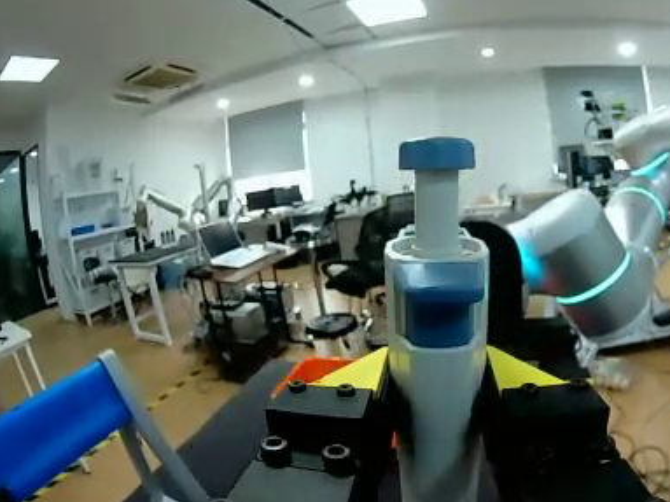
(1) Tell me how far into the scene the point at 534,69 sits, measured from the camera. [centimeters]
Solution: Depth: 423.5 centimeters.
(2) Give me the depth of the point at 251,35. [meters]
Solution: I'd say 3.058 meters.
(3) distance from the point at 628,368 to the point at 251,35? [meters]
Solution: Somewhere around 3.945 meters.
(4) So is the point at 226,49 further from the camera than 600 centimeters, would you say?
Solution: No.
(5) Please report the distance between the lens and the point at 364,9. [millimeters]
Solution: Around 2626 millimeters.
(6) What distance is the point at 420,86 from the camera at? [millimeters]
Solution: I'd estimate 4856 millimeters.
